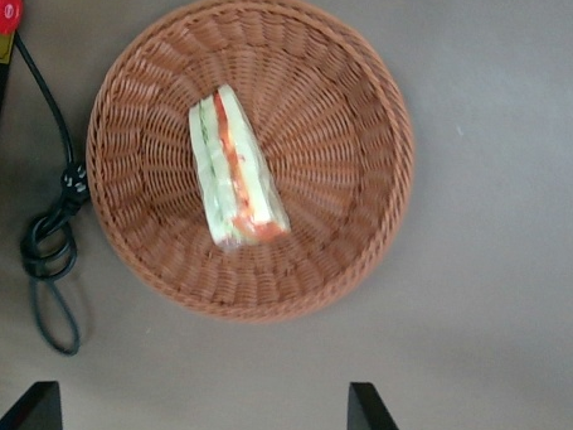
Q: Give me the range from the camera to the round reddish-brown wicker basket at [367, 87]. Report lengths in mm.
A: Roughly 426 mm from the viewpoint.
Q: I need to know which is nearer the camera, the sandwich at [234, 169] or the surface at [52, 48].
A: The closer one is the sandwich at [234, 169].
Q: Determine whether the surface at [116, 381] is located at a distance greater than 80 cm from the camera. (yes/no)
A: no
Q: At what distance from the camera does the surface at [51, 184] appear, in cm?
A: It's roughly 50.0 cm from the lens.
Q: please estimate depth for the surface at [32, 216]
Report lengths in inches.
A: It's 20.0 in away.
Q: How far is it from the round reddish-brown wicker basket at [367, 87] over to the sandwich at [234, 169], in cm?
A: Just about 13.5 cm.
